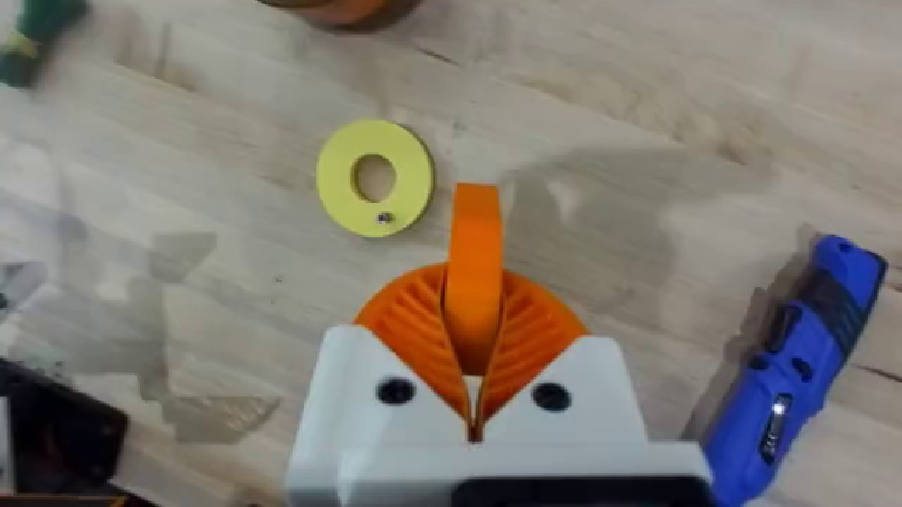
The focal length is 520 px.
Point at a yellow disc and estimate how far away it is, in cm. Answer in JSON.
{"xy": [364, 138], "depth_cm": 38.9}
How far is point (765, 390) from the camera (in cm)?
35.2
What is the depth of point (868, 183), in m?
0.366
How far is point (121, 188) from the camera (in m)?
0.433
